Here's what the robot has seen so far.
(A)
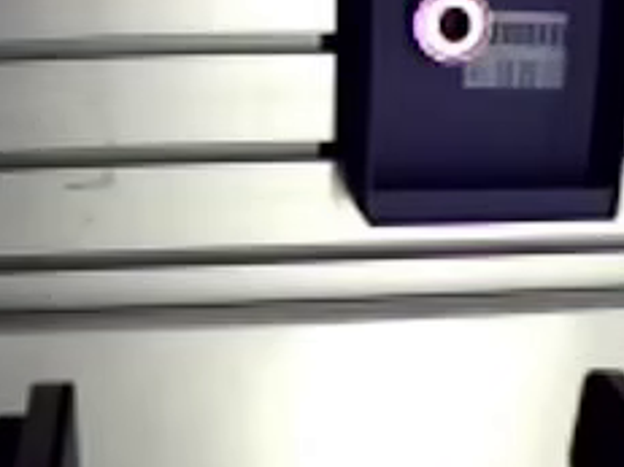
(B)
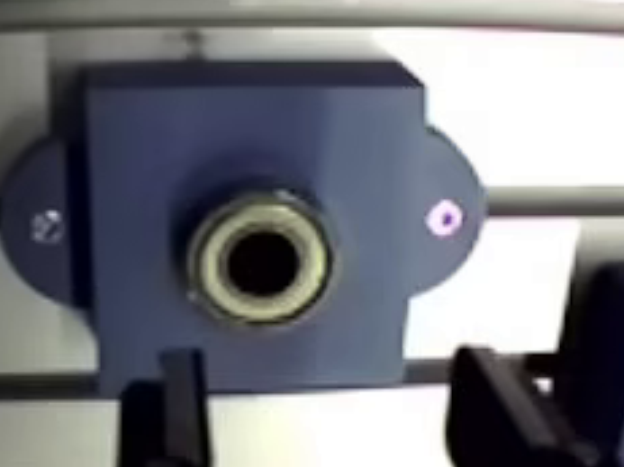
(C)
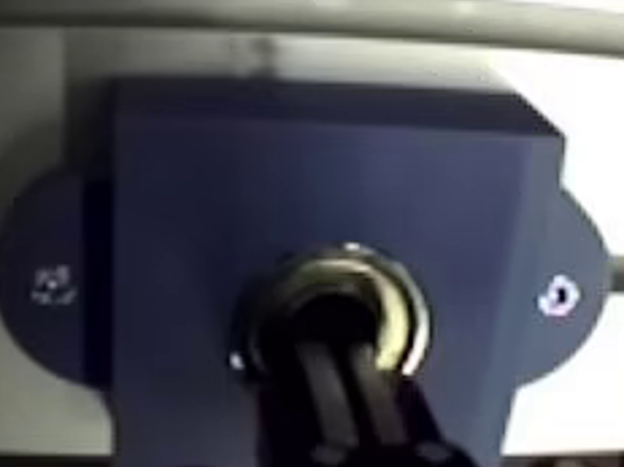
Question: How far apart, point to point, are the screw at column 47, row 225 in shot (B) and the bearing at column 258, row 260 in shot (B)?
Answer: 2.0 inches

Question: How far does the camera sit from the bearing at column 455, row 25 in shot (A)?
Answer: 18.0 inches

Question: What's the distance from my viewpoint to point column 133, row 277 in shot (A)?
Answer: 18.9 inches

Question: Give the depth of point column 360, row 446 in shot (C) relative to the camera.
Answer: 5.7 inches

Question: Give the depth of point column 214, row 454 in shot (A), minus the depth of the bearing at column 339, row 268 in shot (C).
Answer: 13.3 inches

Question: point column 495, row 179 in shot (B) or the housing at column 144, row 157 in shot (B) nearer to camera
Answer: the housing at column 144, row 157 in shot (B)

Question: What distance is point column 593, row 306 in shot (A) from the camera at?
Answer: 20.5 inches

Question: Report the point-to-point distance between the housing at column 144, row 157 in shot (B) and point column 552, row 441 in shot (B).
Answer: 4.5 inches

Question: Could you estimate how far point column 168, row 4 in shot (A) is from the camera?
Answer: 17.2 inches

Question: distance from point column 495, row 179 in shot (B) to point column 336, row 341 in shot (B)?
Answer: 2.4 inches

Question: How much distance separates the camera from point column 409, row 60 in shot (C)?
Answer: 7.3 inches

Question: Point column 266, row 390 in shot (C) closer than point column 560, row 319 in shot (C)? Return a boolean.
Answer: true

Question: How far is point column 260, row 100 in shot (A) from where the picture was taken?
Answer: 18.1 inches

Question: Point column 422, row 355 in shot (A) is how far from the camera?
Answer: 20.1 inches

